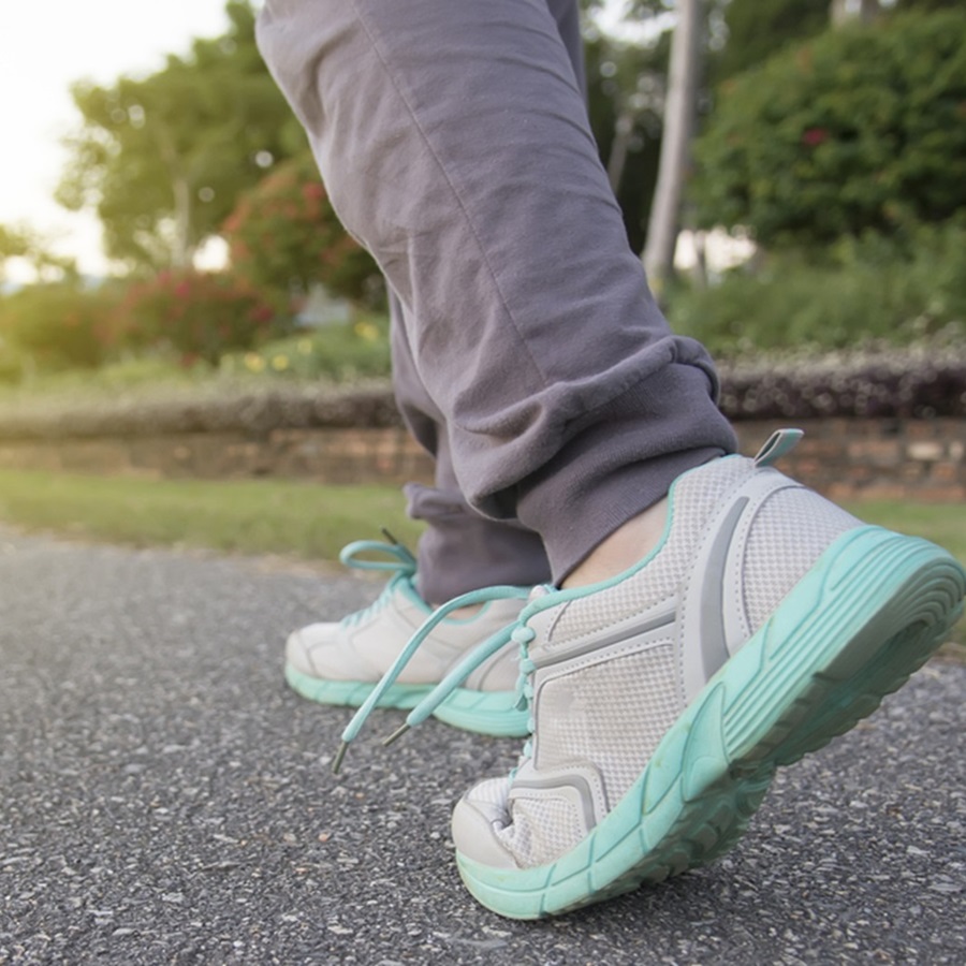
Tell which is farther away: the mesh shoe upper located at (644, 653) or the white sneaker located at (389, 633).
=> The white sneaker
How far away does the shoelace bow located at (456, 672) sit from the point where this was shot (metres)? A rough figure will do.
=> 0.79 metres
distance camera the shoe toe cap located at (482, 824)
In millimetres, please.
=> 785 millimetres
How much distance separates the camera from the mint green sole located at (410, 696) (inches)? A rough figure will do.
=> 41 inches
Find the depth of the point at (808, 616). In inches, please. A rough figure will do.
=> 27 inches
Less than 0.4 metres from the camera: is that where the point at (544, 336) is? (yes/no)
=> No
